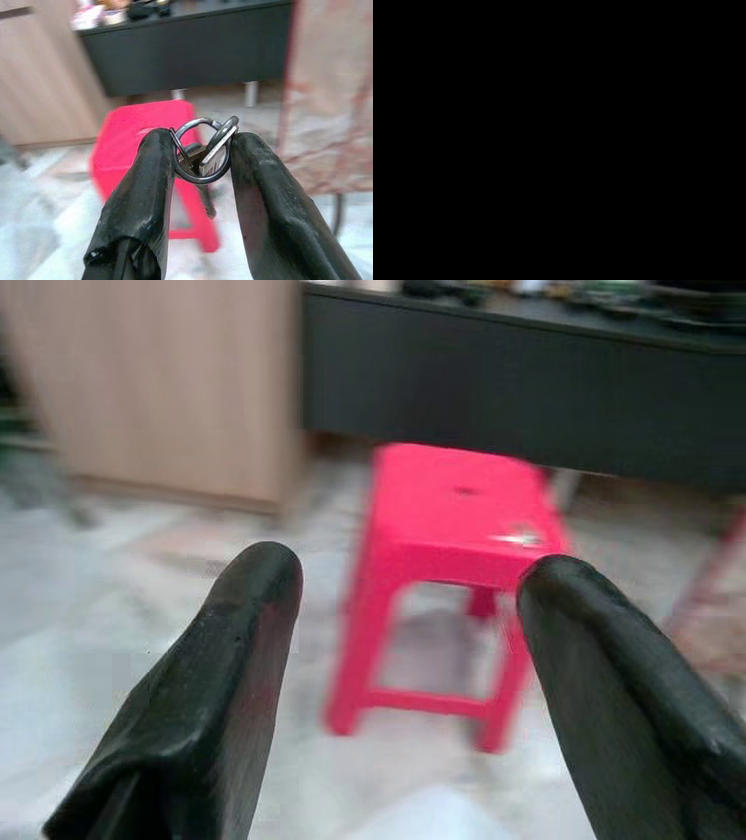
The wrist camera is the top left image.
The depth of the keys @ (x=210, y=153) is 88 millimetres.
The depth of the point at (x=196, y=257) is 834 millimetres.
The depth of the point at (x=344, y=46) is 400 millimetres.
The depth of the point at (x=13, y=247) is 977 millimetres.
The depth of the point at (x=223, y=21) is 969 millimetres.
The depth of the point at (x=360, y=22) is 374 millimetres.
